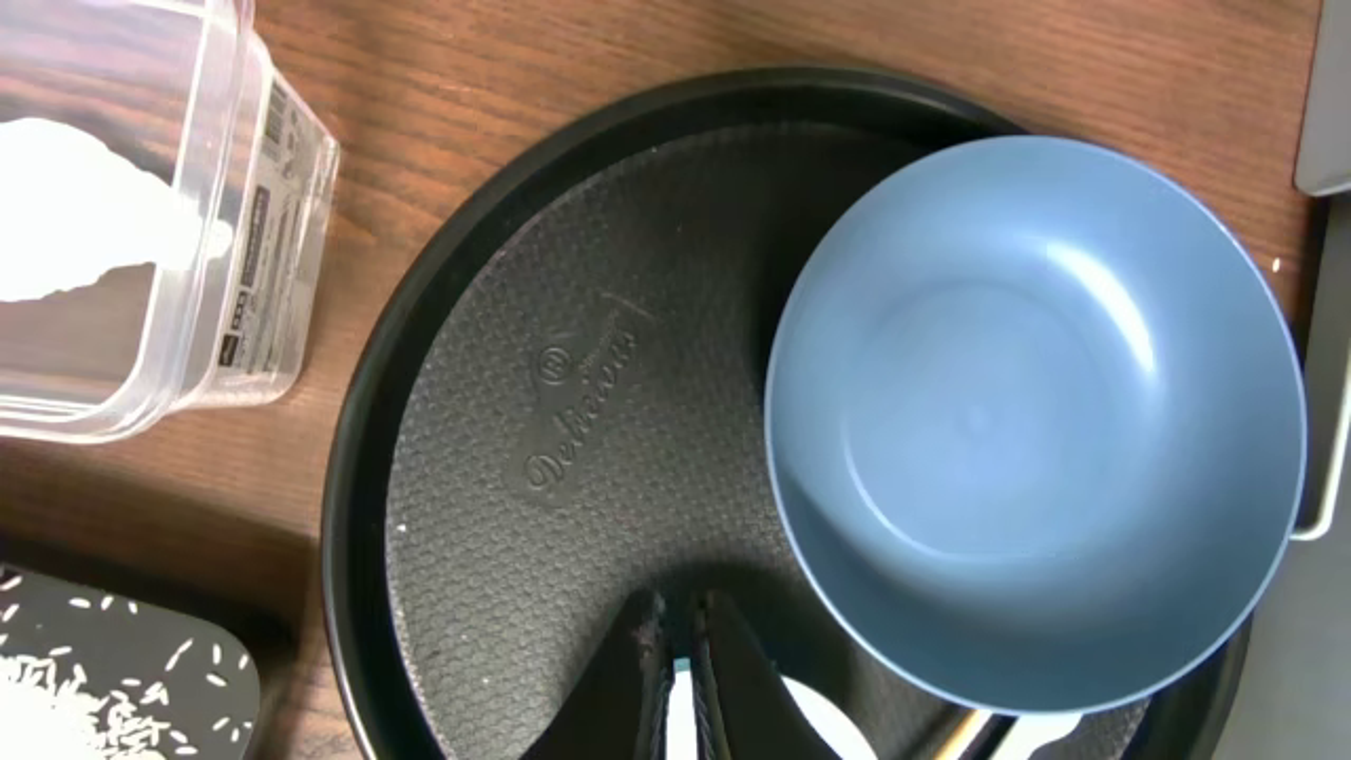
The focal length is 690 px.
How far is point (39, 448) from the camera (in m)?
0.251
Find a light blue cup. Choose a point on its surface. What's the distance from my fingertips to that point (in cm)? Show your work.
Where the fingertips would meet: at (673, 623), depth ≈ 9.5 cm
Light blue cup: at (1035, 404), depth ≈ 28.5 cm
Forward = object depth - fingertip depth = 28.5 - 9.5 = 19.0 cm
Right of the fingertips ≈ 14.9 cm
Down from the fingertips ≈ -2.4 cm
Total distance = sqrt(forward^2 + right^2 + down^2) = sqrt(19.0^2 + 14.9^2 + (-2.4)^2) = 24.3 cm
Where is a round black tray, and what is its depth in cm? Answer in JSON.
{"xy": [621, 254], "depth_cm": 27.3}
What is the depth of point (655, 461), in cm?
27.1
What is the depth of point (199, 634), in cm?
24.8
